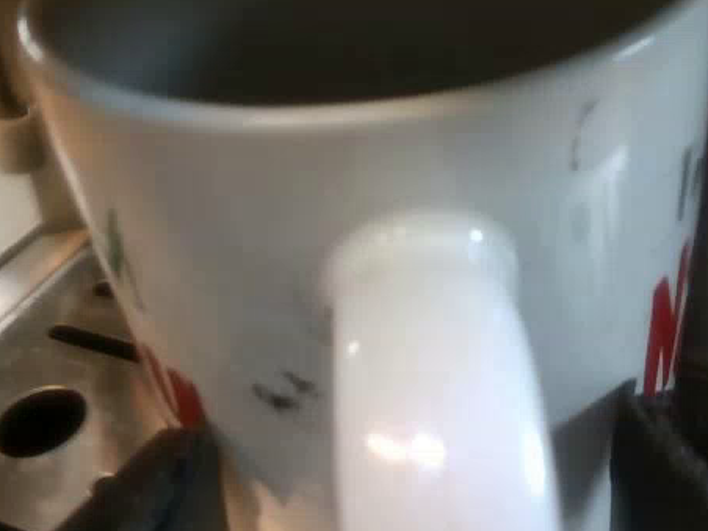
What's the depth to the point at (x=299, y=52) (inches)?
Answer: 6.7
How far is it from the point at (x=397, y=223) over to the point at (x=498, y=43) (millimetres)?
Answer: 82
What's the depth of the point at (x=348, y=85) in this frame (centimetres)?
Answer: 17.5
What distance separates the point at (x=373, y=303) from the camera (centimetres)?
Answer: 9.2
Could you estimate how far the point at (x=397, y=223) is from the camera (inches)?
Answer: 3.8
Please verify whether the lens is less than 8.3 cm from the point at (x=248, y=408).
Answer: Nope
